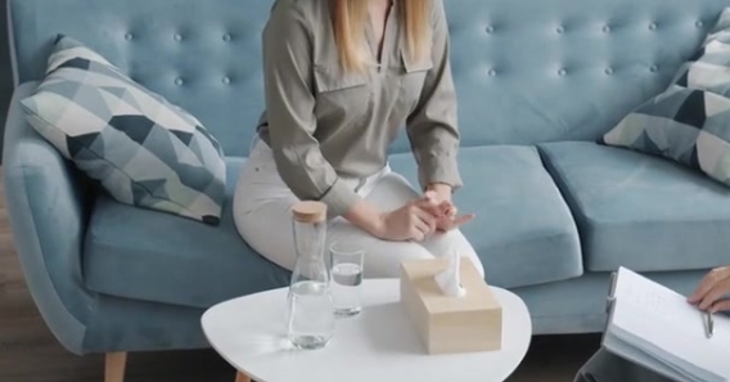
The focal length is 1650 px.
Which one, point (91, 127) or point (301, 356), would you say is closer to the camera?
point (301, 356)

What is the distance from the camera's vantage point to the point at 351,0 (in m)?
3.15

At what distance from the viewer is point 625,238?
11.2ft

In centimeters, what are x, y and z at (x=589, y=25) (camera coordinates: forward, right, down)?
(394, 54, -40)

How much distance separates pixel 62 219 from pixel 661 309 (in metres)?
1.31

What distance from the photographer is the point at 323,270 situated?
8.94ft

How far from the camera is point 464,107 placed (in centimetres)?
387

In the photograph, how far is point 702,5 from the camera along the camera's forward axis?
3.95m

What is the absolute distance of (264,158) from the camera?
3332 mm

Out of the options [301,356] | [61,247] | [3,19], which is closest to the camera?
[301,356]

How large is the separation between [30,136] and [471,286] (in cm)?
110

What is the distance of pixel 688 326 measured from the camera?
250 cm

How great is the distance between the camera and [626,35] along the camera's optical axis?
393cm

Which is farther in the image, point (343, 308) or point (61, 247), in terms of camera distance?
point (61, 247)

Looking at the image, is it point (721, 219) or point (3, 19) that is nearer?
point (721, 219)

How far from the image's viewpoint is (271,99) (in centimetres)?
317

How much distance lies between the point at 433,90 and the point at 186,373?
2.90ft

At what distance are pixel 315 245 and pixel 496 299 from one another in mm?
313

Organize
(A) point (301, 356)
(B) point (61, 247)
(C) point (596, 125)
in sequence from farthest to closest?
(C) point (596, 125) > (B) point (61, 247) > (A) point (301, 356)

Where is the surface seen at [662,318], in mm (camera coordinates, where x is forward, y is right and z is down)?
(2490, 453, 194)

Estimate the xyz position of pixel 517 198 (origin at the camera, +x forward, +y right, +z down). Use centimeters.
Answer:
(350, 32, 2)

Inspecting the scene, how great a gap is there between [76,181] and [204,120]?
1.45ft

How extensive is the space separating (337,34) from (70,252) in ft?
2.28
